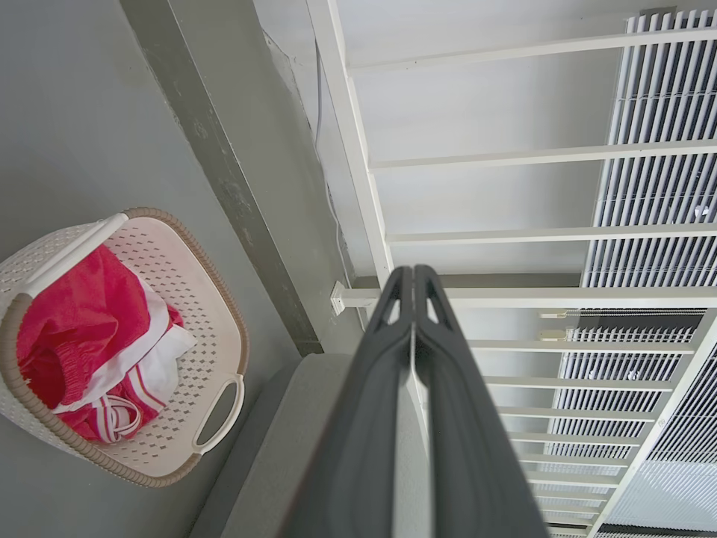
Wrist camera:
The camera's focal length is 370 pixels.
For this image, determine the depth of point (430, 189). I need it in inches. It's roughly 40 inches from the lens.
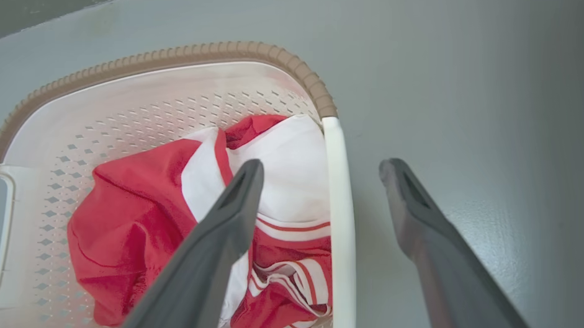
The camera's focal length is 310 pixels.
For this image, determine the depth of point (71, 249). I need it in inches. It's roughly 10 inches from the lens.
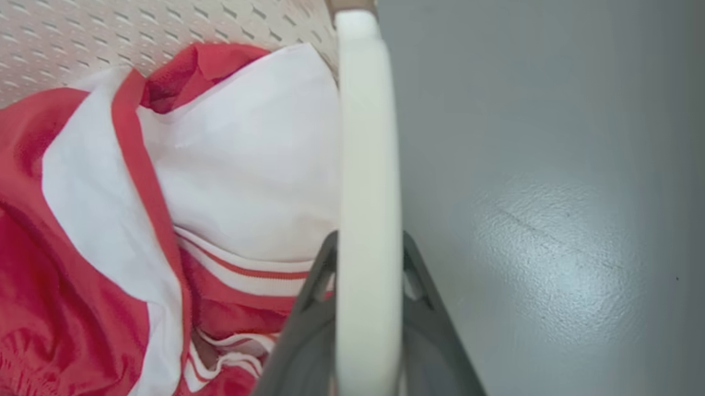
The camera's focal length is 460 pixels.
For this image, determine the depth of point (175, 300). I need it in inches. It's roughly 7 inches from the lens.
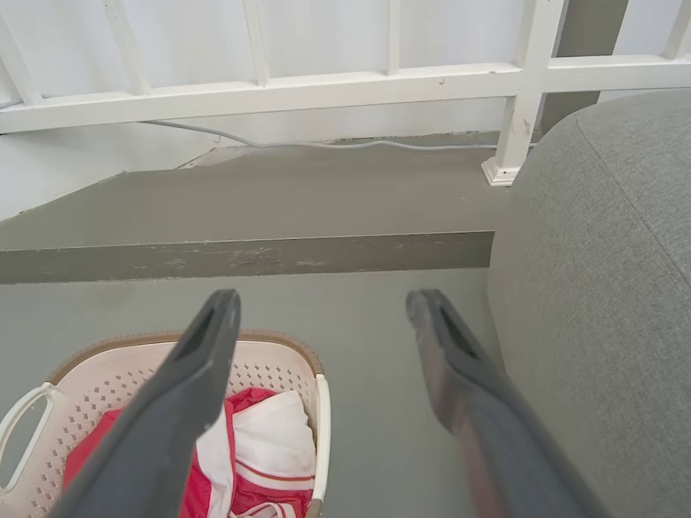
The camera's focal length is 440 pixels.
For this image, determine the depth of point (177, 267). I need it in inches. It's roughly 28 inches from the lens.
